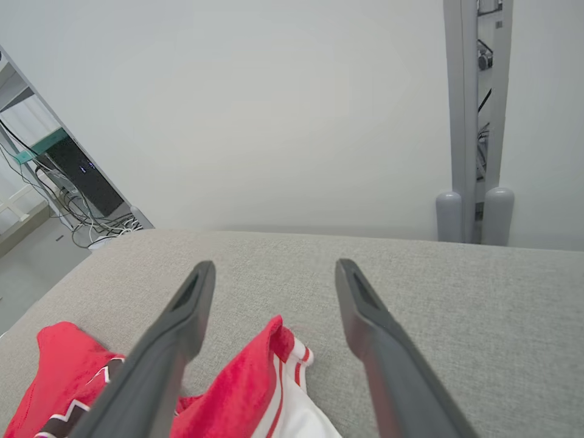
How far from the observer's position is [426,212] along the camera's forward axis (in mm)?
560

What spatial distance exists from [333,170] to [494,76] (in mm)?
273

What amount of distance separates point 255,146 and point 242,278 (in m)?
0.35

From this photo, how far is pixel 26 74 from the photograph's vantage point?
0.74 m

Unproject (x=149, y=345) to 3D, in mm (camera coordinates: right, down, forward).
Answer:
(-33, 30, 68)

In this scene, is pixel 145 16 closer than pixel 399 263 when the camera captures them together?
No

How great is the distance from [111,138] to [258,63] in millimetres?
548

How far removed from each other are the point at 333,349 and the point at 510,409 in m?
0.11

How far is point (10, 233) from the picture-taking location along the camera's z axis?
5.746 ft

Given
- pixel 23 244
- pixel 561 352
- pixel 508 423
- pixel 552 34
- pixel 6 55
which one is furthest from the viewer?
pixel 23 244

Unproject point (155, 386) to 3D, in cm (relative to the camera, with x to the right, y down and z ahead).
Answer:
(-2.9, 3.5, 6.1)

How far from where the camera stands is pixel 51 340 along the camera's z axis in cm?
32.6

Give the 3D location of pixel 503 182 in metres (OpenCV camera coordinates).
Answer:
(0.323, -0.057, 0.476)

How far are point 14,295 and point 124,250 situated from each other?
139.5 centimetres

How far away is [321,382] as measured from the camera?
0.716 feet

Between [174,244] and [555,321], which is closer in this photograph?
[555,321]

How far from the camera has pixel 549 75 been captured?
362 mm

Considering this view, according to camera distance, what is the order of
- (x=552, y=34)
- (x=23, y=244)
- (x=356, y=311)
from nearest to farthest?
1. (x=356, y=311)
2. (x=552, y=34)
3. (x=23, y=244)

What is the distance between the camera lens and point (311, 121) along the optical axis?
1.719ft

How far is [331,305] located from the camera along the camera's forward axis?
0.898 feet

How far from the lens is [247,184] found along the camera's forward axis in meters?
0.70

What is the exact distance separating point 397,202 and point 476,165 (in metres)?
0.14
